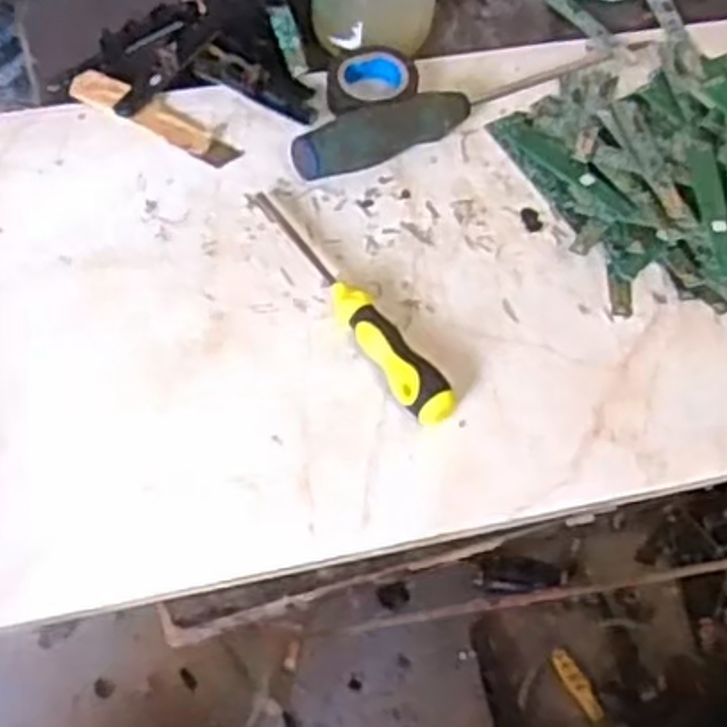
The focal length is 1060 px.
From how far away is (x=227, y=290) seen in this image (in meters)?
0.52

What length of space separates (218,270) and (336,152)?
3.40 inches

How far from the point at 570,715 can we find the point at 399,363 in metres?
0.48

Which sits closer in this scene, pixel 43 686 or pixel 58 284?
pixel 58 284

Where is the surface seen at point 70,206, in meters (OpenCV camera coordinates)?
(-0.151, -0.081, 0.538)

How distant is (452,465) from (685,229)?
176 millimetres

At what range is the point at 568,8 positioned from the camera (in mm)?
659

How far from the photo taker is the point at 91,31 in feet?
2.00

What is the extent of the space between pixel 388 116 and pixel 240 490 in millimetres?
218

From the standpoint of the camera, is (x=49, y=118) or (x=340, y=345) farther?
(x=49, y=118)

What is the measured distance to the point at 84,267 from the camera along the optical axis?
20.43 inches

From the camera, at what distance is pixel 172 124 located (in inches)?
22.46

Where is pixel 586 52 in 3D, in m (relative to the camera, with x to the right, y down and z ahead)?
(0.132, -0.184, 0.630)

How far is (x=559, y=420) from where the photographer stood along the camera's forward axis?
50.5 centimetres

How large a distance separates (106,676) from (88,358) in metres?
0.44

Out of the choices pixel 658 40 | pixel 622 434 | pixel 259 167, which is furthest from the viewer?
pixel 658 40

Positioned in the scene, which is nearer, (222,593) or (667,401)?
(222,593)

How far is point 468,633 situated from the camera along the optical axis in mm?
889

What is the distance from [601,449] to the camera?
1.629 ft

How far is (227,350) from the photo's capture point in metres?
0.50

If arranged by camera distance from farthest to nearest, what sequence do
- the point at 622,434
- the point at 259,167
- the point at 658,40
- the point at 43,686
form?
the point at 43,686 → the point at 658,40 → the point at 259,167 → the point at 622,434

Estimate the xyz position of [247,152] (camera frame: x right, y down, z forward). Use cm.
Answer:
(-6.3, -11.4, 56.8)

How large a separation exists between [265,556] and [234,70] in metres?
0.29
